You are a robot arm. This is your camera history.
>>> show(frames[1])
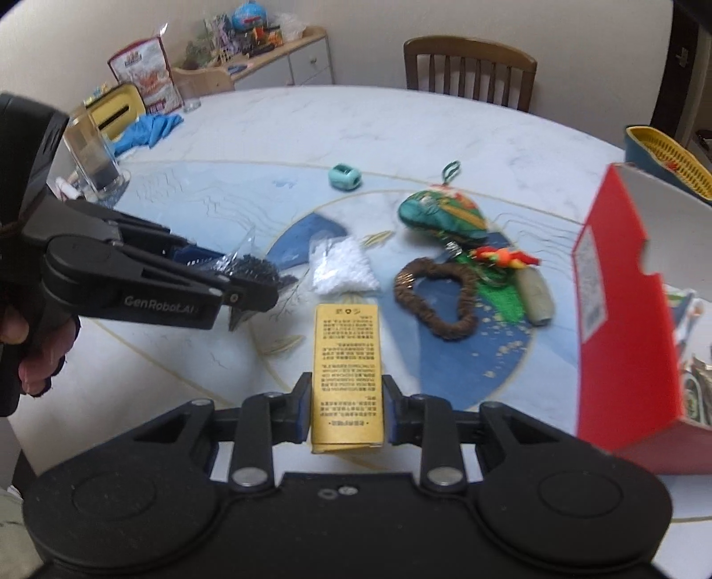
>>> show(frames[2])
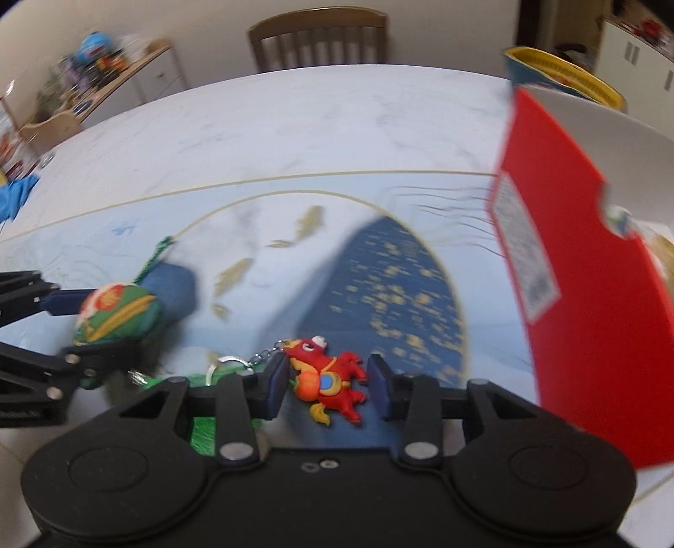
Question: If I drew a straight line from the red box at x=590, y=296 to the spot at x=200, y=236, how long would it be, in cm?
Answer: 26.7 cm.

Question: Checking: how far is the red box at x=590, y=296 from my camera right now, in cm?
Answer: 10.7 cm.

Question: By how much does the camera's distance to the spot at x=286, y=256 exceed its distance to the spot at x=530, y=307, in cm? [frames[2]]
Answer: 5.5 cm.

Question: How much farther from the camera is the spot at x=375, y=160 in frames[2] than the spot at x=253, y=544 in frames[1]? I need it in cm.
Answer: 22.9 cm.

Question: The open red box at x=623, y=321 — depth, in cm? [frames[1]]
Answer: 15.6 cm.

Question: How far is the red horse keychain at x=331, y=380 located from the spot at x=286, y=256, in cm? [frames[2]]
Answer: 10.5 cm.

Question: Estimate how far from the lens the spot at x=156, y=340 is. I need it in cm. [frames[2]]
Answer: 19.5 cm.

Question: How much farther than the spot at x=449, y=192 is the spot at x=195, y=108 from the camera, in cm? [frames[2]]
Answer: 15.1 cm.

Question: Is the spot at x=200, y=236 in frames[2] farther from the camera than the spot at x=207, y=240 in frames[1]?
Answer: Nope.

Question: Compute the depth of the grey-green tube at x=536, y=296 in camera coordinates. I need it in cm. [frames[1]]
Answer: 23.4 cm.

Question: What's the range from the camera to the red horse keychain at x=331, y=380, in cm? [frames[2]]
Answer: 14.4 cm.

